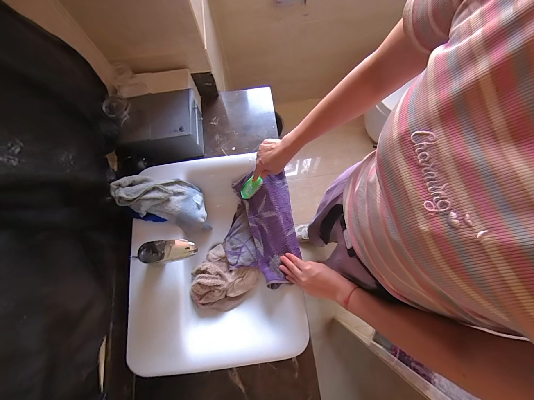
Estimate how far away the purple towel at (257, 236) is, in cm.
65.2
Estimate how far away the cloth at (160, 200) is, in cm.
62.5
